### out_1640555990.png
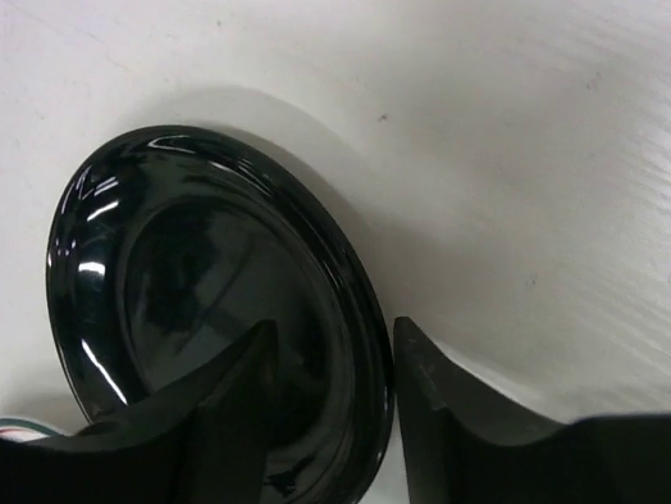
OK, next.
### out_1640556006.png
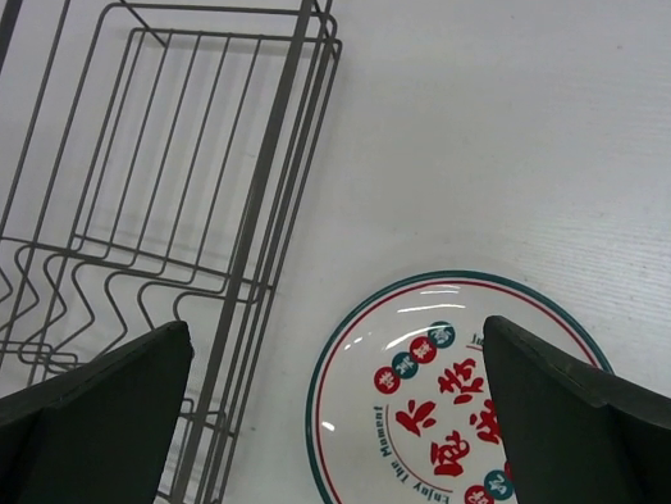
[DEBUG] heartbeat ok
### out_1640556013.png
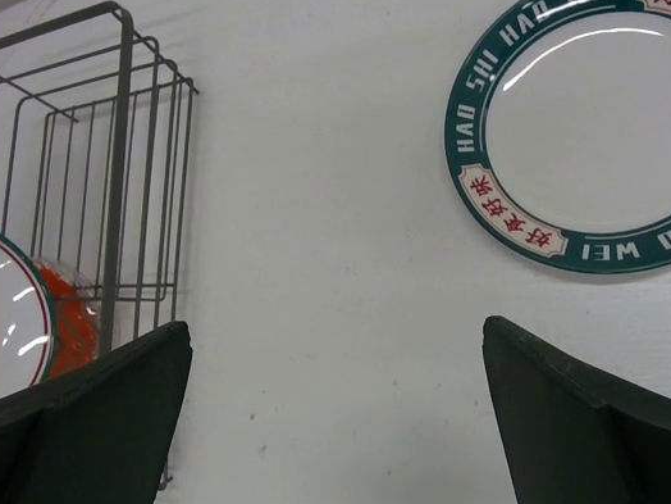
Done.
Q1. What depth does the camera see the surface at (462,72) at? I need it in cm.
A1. ~35.6 cm

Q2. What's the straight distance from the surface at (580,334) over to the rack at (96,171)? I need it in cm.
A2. ~49.1 cm

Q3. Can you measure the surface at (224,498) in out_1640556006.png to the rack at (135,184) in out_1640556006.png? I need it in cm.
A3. ~27.4 cm

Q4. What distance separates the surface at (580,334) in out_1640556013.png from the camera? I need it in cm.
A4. ~31.3 cm

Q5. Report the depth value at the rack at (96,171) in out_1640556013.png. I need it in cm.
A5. ~54.6 cm

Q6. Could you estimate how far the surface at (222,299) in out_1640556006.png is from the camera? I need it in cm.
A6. ~40.3 cm

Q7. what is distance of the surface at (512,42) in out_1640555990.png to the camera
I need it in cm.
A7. ~12.7 cm

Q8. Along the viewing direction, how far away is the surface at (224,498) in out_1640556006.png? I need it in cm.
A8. ~37.6 cm

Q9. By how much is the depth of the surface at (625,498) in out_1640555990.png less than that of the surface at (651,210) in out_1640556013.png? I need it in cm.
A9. 27.1 cm

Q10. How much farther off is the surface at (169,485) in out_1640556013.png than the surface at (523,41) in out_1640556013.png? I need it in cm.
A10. ~9.6 cm

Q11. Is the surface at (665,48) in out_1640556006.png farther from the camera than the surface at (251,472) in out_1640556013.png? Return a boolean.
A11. False

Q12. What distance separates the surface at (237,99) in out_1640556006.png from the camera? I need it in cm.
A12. ~43.1 cm

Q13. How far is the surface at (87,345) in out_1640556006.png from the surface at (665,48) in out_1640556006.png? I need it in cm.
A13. ~49.4 cm

